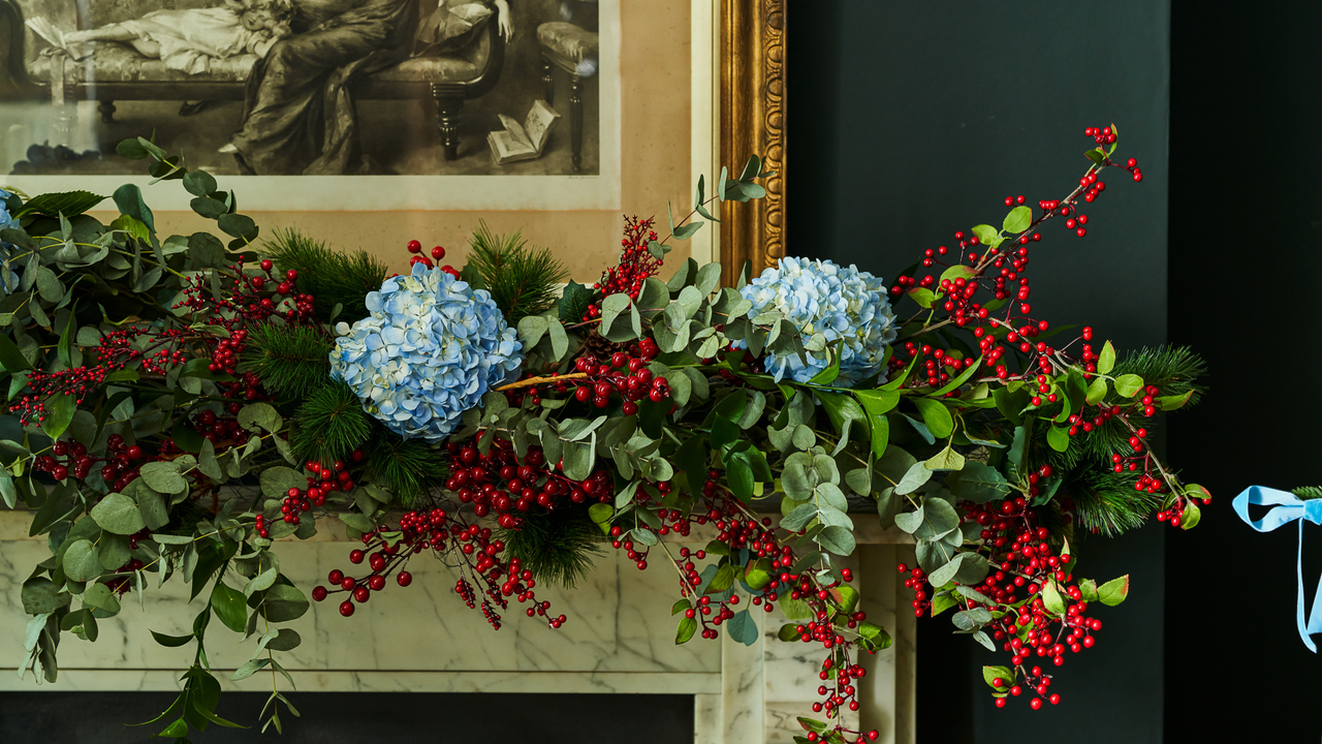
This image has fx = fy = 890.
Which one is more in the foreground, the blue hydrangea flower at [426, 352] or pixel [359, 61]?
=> the blue hydrangea flower at [426, 352]
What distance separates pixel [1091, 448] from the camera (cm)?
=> 83.3 cm
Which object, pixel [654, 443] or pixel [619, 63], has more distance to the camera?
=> pixel [619, 63]
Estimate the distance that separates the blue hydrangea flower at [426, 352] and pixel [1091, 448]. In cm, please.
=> 61.1 cm
